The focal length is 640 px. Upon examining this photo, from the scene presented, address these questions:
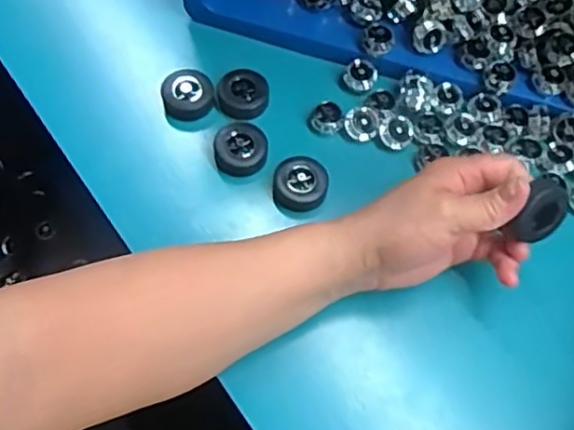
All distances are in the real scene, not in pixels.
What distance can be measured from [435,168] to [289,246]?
0.102 meters

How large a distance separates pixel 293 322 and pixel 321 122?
0.527 ft

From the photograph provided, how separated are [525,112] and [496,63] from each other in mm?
43

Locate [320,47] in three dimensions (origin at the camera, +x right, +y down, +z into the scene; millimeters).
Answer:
(26, -132, 505)

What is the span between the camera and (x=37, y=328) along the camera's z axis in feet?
1.090

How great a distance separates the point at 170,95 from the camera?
0.481 metres

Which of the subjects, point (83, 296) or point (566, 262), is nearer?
point (83, 296)

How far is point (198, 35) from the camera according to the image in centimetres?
52.3

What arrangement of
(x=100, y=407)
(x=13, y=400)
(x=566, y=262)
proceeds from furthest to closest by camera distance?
(x=566, y=262) → (x=100, y=407) → (x=13, y=400)

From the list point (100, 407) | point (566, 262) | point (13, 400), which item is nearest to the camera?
point (13, 400)

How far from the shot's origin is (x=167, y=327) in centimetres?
35.8

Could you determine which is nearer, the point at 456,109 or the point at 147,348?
the point at 147,348

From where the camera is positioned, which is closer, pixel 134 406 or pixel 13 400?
pixel 13 400

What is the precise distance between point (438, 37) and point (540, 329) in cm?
22.7

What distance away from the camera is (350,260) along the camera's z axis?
37.6 cm

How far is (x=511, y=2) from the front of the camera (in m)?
0.484

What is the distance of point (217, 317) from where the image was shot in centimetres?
36.8

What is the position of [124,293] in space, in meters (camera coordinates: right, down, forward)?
(-0.089, 0.043, 0.353)

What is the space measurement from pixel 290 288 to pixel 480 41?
25.0 centimetres

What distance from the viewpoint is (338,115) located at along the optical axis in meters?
0.476

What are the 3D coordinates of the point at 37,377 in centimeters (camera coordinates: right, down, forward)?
(-12.6, 8.2, 32.8)

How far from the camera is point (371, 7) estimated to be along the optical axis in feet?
1.648

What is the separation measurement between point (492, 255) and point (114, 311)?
23.0cm
